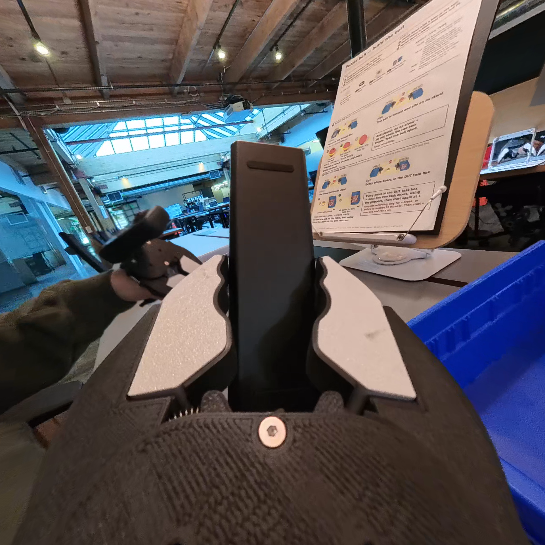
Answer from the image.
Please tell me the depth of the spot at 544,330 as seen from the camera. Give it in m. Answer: about 0.27 meters
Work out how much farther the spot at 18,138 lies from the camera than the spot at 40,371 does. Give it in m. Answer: about 4.14 meters
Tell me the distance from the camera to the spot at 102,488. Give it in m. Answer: about 0.04 meters
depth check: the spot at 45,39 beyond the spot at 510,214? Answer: yes
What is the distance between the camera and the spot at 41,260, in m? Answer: about 4.94 meters
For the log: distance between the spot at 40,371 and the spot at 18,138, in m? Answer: about 6.78 meters
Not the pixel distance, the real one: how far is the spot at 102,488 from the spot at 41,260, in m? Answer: about 6.98 meters
